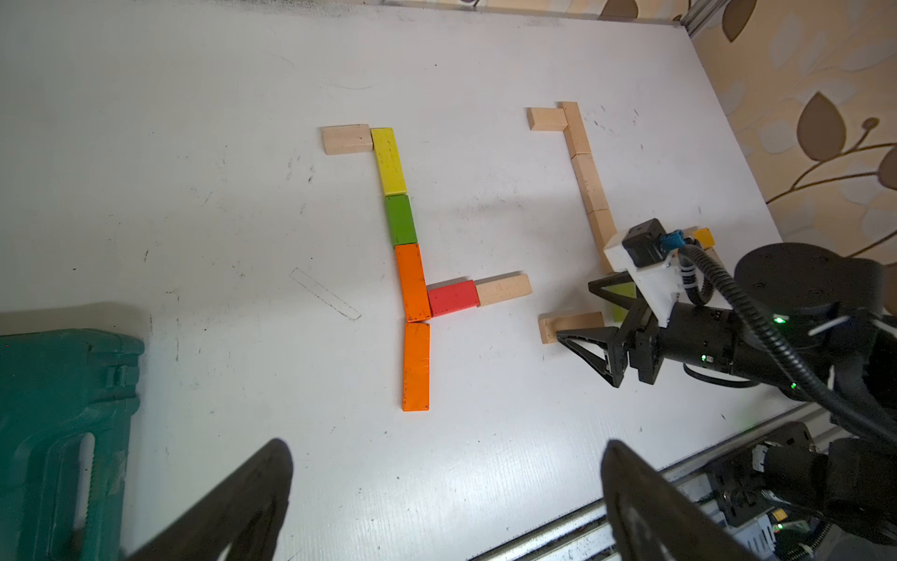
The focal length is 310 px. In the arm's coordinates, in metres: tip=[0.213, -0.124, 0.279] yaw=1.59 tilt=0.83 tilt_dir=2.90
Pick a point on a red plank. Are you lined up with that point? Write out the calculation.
Red plank: pixel (452, 296)
Spot straight below the gripper: (381, 410)
Error right in the image ≈ 0.074 m
Error up in the image ≈ 0.119 m
Image right, in the arm's axes = (cos(yaw), sin(yaw)) = (cos(1.59), sin(1.59)) = (-0.019, 1.000)
Image up, in the arm's axes = (-sin(yaw), cos(yaw)) = (-1.000, -0.019)
Move = error right · image right + error up · image up = 0.074 · (-0.019, 1.000) + 0.119 · (-1.000, -0.019) = (-0.120, 0.072) m
New position = tip + move = (0.213, -0.124) + (-0.120, 0.072) = (0.093, -0.052) m
Length of the move = √((-0.120)² + 0.072²) = 0.140 m
Lined up (within 0.02 m)? 0.140 ≥ 0.02, so no
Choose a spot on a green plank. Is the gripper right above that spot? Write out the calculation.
Green plank: pixel (400, 219)
Spot straight below the gripper: (381, 410)
Error right in the image ≈ 0.008 m
Error up in the image ≈ 0.207 m
Image right, in the arm's axes = (cos(yaw), sin(yaw)) = (cos(1.59), sin(1.59)) = (-0.019, 1.000)
Image up, in the arm's axes = (-sin(yaw), cos(yaw)) = (-1.000, -0.019)
Move = error right · image right + error up · image up = 0.008 · (-0.019, 1.000) + 0.207 · (-1.000, -0.019) = (-0.207, 0.004) m
New position = tip + move = (0.213, -0.124) + (-0.207, 0.004) = (0.006, -0.120) m
Length of the move = √((-0.207)² + 0.004²) = 0.207 m
Lined up (within 0.02 m)? 0.207 ≥ 0.02, so no
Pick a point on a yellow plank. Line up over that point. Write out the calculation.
Yellow plank: pixel (389, 160)
Spot straight below the gripper: (381, 410)
Error right in the image ≈ -0.010 m (measured in the arm's xy plane; from this camera angle, the point appears right of the landing spot)
Error up in the image ≈ 0.282 m
Image right, in the arm's axes = (cos(yaw), sin(yaw)) = (cos(1.59), sin(1.59)) = (-0.019, 1.000)
Image up, in the arm's axes = (-sin(yaw), cos(yaw)) = (-1.000, -0.019)
Move = error right · image right + error up · image up = -0.010 · (-0.019, 1.000) + 0.282 · (-1.000, -0.019) = (-0.282, -0.015) m
New position = tip + move = (0.213, -0.124) + (-0.282, -0.015) = (-0.069, -0.139) m
Length of the move = √((-0.282)² + (-0.015)²) = 0.282 m
Lined up to begin with (within 0.02 m)? 0.282 ≥ 0.02, so no
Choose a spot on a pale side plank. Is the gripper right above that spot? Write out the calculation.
Pale side plank: pixel (502, 289)
Spot straight below the gripper: (381, 410)
Error right in the image ≈ 0.140 m
Error up in the image ≈ 0.131 m
Image right, in the arm's axes = (cos(yaw), sin(yaw)) = (cos(1.59), sin(1.59)) = (-0.019, 1.000)
Image up, in the arm's axes = (-sin(yaw), cos(yaw)) = (-1.000, -0.019)
Move = error right · image right + error up · image up = 0.140 · (-0.019, 1.000) + 0.131 · (-1.000, -0.019) = (-0.134, 0.138) m
New position = tip + move = (0.213, -0.124) + (-0.134, 0.138) = (0.079, 0.014) m
Length of the move = √((-0.134)² + 0.138²) = 0.192 m
Lined up (within 0.02 m)? 0.192 ≥ 0.02, so no
